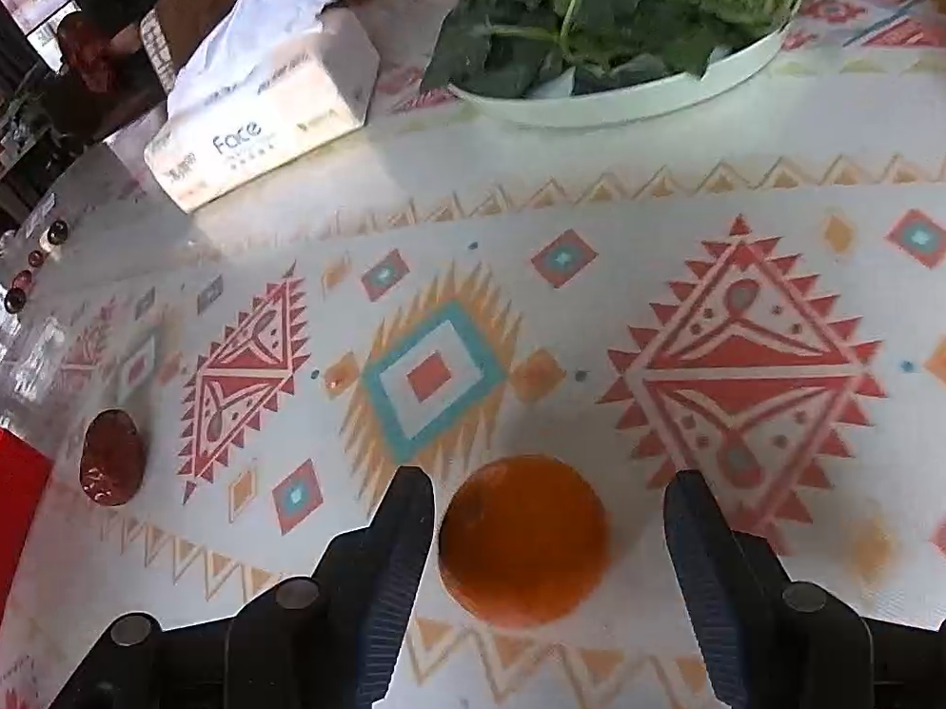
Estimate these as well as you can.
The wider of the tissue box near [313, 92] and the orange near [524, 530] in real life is the tissue box.
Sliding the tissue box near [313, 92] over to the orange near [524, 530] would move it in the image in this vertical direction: down.
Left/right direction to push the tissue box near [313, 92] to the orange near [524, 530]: right.
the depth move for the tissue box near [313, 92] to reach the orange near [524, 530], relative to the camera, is closer
